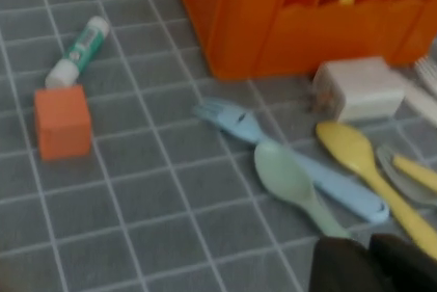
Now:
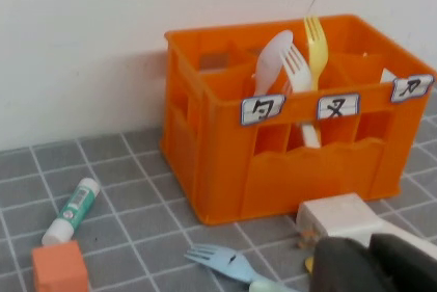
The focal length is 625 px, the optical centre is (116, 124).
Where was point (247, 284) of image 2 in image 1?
[253, 144]
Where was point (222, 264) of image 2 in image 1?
[230, 122]
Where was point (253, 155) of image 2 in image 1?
[282, 7]
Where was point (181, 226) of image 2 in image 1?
[191, 77]
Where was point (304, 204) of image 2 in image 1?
[325, 64]
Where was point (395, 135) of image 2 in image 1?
out of view
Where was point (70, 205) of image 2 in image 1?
[77, 45]
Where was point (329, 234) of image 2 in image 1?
[346, 101]
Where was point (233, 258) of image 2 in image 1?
[242, 117]
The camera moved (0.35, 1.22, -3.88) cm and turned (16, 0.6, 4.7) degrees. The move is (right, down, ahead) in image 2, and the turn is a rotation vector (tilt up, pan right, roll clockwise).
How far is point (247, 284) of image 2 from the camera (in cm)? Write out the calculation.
Match in image 1: (253, 144)
Lens distortion: small
Corrected for the turn = (253, 144) rotated by (-16, -0.6, -4.7) degrees = (261, 313)
Disparity in y = 313 - 284 = 29 px
Pixels from centre = 313 - 124 = 189 px
Depth = (focal length × move down - pixels from centre × move ahead) / disparity = (625 × 1.22 - 189 × (-3.88)) / 29 = (762.5 - (-733.32)) / 29 = 1495.82 / 29 = 51.6 cm
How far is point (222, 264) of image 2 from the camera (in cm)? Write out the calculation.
Match in image 1: (230, 122)
Lens distortion: small
Corrected for the turn = (230, 122) rotated by (-16, -0.6, -4.7) degrees = (234, 291)
Disparity in y = 291 - 264 = 27 px
Pixels from centre = 291 - 124 = 167 px
Depth = (focal length × move down - pixels from centre × move ahead) / disparity = (625 × 1.22 - 167 × (-3.88)) / 27 = (762.5 - (-647.96)) / 27 = 1410.46 / 27 = 52.2 cm
